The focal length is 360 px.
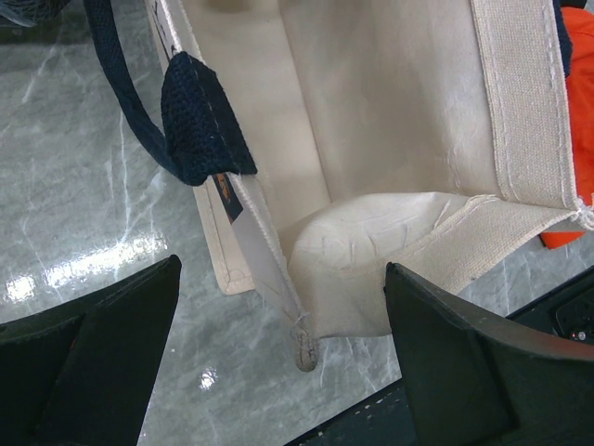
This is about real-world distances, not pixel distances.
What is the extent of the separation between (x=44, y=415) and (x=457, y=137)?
0.188 metres

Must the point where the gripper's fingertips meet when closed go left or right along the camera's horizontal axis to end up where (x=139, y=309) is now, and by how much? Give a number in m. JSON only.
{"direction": "left", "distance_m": 0.043}

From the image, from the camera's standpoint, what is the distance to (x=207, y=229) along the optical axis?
1.098ft

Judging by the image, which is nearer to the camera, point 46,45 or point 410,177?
point 410,177

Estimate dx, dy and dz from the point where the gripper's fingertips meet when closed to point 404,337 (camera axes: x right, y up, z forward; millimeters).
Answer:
(42, -19, -29)

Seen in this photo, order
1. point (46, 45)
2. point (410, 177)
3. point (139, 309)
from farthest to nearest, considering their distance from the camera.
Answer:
point (46, 45), point (410, 177), point (139, 309)

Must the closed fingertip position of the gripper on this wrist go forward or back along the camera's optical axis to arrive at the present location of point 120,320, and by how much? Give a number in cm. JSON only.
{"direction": "back", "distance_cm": 4.8}

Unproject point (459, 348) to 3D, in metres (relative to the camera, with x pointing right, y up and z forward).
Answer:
(0.036, -0.027, 0.079)

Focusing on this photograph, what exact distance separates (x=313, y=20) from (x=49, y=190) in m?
0.278

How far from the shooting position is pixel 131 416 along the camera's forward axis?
109 mm

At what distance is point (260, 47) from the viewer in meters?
0.377

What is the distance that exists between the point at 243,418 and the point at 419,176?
25.5 cm

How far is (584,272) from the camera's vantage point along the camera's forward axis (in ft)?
1.487

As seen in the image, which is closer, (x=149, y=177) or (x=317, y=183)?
(x=149, y=177)

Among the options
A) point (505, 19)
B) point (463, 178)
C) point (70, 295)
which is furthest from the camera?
point (70, 295)

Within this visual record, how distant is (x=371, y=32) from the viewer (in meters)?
0.247

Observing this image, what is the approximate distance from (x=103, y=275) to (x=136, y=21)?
245 mm

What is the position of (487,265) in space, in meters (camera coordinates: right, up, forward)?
(0.069, -0.014, 0.130)

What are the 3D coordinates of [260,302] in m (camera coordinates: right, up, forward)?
(-0.033, -0.072, 0.339)

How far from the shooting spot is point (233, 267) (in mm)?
334

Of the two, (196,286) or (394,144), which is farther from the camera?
(196,286)

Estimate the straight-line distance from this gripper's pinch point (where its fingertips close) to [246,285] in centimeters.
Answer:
19.2

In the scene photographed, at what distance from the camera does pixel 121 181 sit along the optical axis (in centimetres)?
32.3

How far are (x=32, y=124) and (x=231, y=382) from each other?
0.931ft

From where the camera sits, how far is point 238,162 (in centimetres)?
11.7

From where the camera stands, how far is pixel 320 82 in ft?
1.130

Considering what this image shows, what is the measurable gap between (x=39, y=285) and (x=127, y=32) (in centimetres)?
24.6
